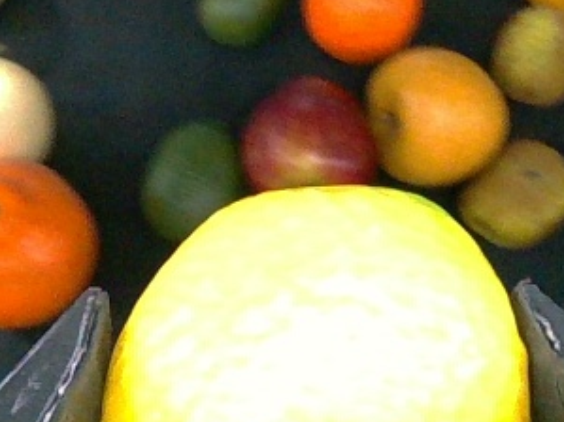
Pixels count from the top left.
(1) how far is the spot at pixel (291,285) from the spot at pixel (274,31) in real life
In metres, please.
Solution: About 0.505 m, straight-line.
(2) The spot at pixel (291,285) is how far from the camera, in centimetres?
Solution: Estimated at 9.1 cm.
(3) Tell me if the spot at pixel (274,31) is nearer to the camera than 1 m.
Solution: yep
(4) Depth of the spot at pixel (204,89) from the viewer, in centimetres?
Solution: It's about 55.3 cm away.
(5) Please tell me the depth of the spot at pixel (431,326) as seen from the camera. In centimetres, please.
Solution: 8.9 cm.
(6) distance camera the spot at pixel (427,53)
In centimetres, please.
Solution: Close to 49.4 cm.
